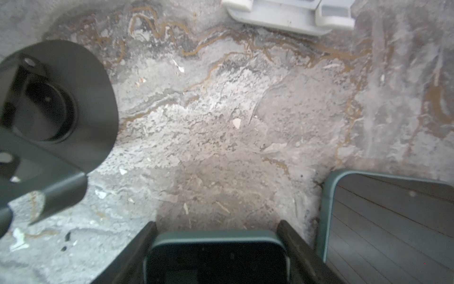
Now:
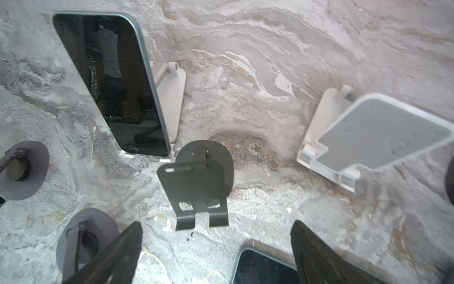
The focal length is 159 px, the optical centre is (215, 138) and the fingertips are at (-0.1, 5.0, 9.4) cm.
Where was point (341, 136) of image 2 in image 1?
out of view
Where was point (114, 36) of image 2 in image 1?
out of view
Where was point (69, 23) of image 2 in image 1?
out of view
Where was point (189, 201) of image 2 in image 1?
out of view
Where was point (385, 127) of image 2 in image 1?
out of view
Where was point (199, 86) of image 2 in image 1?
out of view
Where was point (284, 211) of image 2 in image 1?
[228, 128]
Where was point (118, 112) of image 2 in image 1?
out of view
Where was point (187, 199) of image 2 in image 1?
out of view
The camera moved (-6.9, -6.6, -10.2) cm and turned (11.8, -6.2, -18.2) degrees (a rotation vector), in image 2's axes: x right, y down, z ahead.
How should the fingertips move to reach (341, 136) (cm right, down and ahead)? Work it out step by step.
In image 1: out of view, so can't triangulate
Estimated depth ≈ 15.3 cm
Right of the camera = (x - centre x) · depth / focal length = (341 - 215) · 15.3 / 159 = 12.1 cm
Down from the camera = (y - centre y) · depth / focal length = (136 - 138) · 15.3 / 159 = -0.2 cm
Offset = (right, down, depth) - fingertips = (12.1, -0.2, 15.3) - (-0.1, 5.0, 9.4) = (12.2, -5.2, 5.9) cm
Is that point where the fingertips would close? no
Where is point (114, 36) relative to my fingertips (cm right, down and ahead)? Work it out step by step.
In image 1: out of view, so can't triangulate
Estimated depth ≈ 12.4 cm
Right of the camera ≈ -7.9 cm
Down from the camera ≈ -7.5 cm
Offset = (right, down, depth) - fingertips = (-7.9, -7.5, 12.4) - (-0.1, 5.0, 9.4) = (-7.8, -12.5, 3.0) cm
Is that point where the fingertips would close? no
